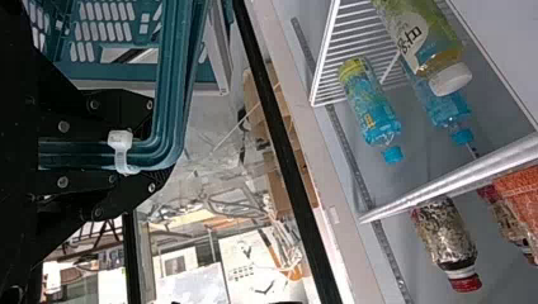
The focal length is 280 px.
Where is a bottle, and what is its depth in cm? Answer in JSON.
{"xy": [380, 123], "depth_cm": 45.7}
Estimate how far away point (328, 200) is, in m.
0.597
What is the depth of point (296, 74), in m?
0.715
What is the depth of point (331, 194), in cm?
60.0
